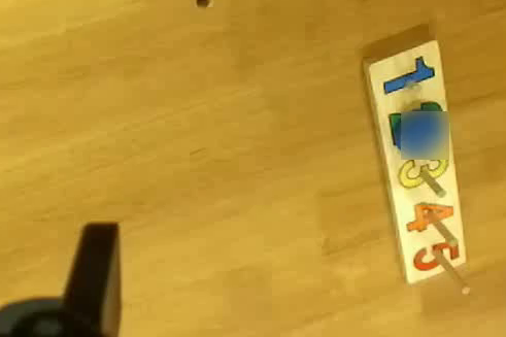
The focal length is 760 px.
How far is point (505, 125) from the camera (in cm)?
59.8
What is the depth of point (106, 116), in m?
0.529
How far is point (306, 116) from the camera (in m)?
0.560
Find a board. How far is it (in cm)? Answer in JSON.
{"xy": [407, 77], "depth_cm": 55.9}
